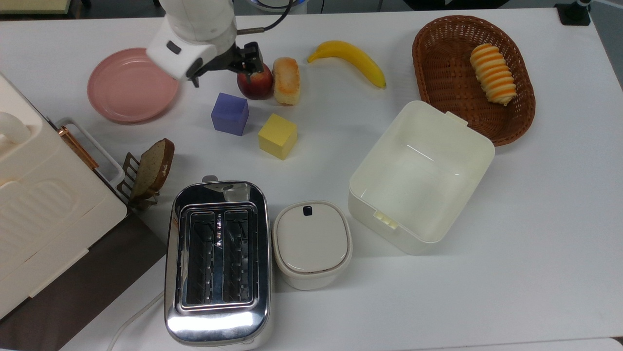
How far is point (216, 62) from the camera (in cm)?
64.7
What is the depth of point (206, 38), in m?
0.57
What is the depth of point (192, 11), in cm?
50.3
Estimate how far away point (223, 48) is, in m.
0.61
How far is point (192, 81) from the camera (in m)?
0.77
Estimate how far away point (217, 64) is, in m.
0.65
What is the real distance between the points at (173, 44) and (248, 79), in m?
0.21
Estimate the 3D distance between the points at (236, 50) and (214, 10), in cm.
16.0
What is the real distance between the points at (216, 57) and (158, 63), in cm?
8.5
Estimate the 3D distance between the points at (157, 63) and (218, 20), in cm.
10.7
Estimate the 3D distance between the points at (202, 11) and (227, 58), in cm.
14.7
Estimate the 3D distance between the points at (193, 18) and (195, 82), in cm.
25.6
